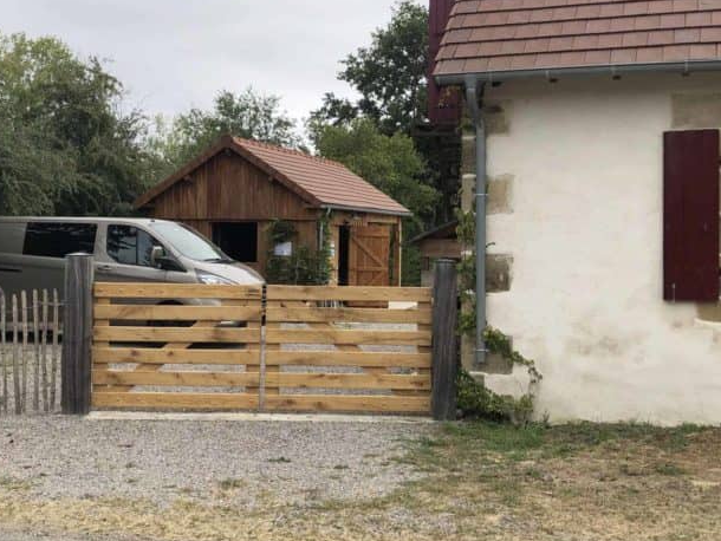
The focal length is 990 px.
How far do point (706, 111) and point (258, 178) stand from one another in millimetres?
13803

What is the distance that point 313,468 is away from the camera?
7.09 meters

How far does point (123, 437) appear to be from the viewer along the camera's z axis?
808 cm

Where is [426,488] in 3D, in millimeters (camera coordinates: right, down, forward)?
(430, 1427, 6521)

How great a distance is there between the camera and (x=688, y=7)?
28.2ft

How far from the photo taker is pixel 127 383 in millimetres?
8968

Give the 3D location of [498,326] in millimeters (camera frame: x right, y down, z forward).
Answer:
(1221, 496, 8770)

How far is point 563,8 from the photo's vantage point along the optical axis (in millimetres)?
8972

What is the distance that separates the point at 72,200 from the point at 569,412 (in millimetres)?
15442

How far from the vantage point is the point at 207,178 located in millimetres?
21436

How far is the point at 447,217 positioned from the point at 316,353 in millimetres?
36255

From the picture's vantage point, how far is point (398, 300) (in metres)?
9.00

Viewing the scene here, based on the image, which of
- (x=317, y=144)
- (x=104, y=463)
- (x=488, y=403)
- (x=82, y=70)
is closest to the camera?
(x=104, y=463)

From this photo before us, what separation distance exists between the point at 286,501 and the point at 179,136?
2111 inches

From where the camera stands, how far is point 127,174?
23.3 m

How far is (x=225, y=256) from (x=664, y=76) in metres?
8.12

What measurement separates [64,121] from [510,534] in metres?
20.1

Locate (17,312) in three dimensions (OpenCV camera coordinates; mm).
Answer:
(-3048, 371, 8791)

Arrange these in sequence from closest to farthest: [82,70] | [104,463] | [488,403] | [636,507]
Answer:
[636,507] → [104,463] → [488,403] → [82,70]

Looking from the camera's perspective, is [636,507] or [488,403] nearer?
[636,507]

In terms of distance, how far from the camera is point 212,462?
23.8ft

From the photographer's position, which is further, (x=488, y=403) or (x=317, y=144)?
(x=317, y=144)

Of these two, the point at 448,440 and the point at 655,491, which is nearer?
the point at 655,491
